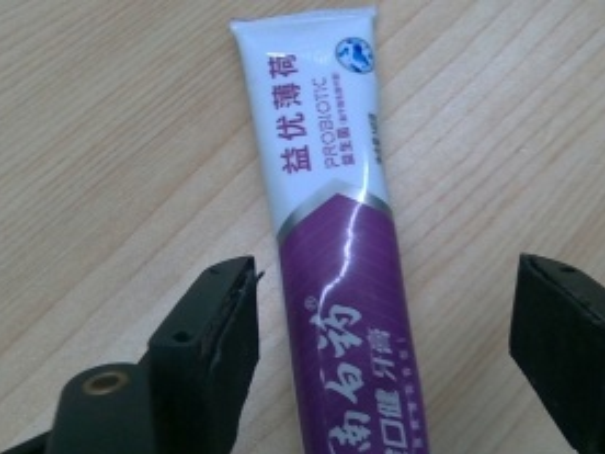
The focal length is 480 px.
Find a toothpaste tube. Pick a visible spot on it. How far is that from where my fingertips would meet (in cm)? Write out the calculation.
Where the fingertips would meet: at (376, 295), depth ≈ 11.4 cm
Toothpaste tube: at (307, 49), depth ≈ 14.2 cm
Forward = object depth − fingertip depth = 14.2 − 11.4 = 2.8 cm
Right of the fingertips ≈ -1.8 cm
Down from the fingertips ≈ -7.1 cm
Straight-line distance = √(forward² + right² + down²) = √(2.8² + (-1.8)² + (-7.1)²) = 7.8 cm
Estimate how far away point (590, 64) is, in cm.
15.2
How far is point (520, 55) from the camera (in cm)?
15.3
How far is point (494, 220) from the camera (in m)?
0.15
